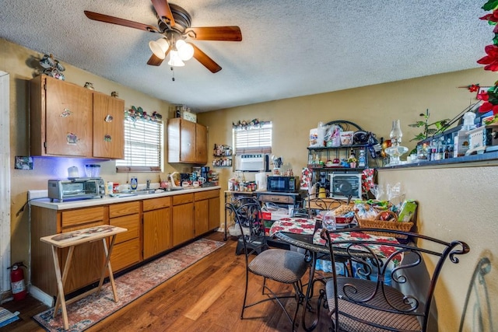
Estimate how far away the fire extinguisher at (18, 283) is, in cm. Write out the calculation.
Edge pixels: (16, 262), (19, 300)
Real size ~ 37.3 cm
Apparent size = sqrt((19 - 16)**2 + (300 - 262)**2) = 38 px
Focal length ~ 200 px
Distance from the camera = focal length * real size / apparent size = 200 * 37.3 / 38 = 196.3 cm
